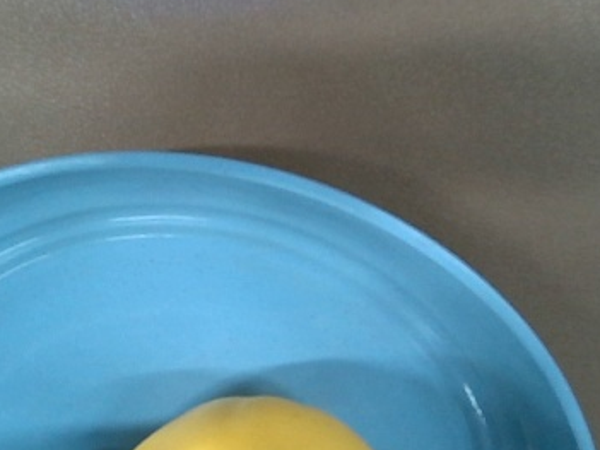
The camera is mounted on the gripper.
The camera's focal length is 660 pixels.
What distance separates the spot at (190, 197) from the camera? Tell me briefly.
The depth is 5.4 inches.

Estimate how far the spot at (313, 363) lies from the spot at (164, 320) in the physical scene. Tell me briefly.
I'd say 1.4 inches.

Along the viewing direction, how far away is the spot at (195, 353)? Tell me briefly.
It's about 6.0 inches away.

Estimate the distance from the camera to the spot at (313, 363). Tell me briefly.
I'd estimate 6.0 inches.

Would the spot at (301, 192) be farther from the viewpoint than the spot at (106, 139)? Return a boolean.
false

So how far away from us is the spot at (164, 320) in this picture? Tell me briefly.
5.9 inches or so.

Tell me the distance from the viewpoint to the spot at (105, 404). Tell me briefly.
Depth: 6.1 inches.

